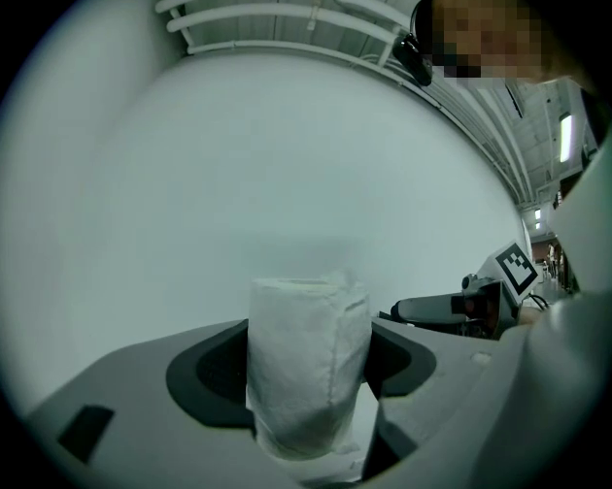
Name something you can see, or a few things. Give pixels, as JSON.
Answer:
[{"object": "roll", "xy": [308, 363]}]

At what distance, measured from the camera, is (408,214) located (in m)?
0.422

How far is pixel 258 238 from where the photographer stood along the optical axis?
0.317m

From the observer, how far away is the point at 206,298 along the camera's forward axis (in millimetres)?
272

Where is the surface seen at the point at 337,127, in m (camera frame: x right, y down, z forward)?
(0.112, -0.416, 0.432)

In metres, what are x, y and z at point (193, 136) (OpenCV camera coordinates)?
(-0.345, -0.332, 0.322)

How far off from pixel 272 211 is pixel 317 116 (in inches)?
16.12

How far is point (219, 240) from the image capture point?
298 millimetres

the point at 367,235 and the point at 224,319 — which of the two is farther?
the point at 367,235

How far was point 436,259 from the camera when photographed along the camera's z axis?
16.57 inches

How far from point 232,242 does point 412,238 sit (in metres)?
0.513

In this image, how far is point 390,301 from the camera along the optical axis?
357 millimetres

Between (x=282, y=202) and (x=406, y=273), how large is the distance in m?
0.405

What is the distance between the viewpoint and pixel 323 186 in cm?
37.2

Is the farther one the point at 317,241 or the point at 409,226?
the point at 409,226

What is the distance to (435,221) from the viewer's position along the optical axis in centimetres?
45.2

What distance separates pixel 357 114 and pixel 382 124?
5.04 inches

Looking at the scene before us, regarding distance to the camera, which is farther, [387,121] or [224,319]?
[387,121]
